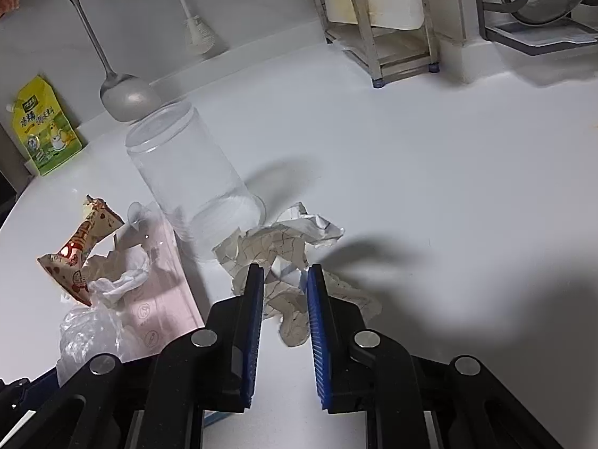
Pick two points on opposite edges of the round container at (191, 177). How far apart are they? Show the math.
Actual size ≈ 5.2 cm
Edge pixels: (158, 202), (224, 155)
Size in pixels = √((224 - 158)² + (202 - 155)²) = 81 px
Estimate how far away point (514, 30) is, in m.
0.22
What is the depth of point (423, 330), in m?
0.14
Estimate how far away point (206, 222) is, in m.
0.21
